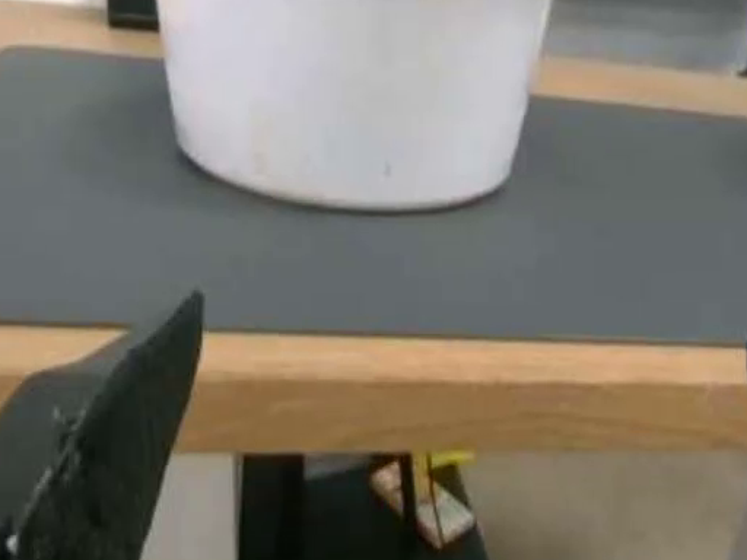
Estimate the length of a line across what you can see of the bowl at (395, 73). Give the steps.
Real size ≈ 18.8 cm
Opposite edges: (160, 39), (528, 93)
Size in pixels = sqrt((528 - 160)^2 + (93 - 39)^2) = 372 px
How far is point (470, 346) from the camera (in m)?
0.272
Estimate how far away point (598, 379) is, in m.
0.268
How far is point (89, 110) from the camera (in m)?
0.444
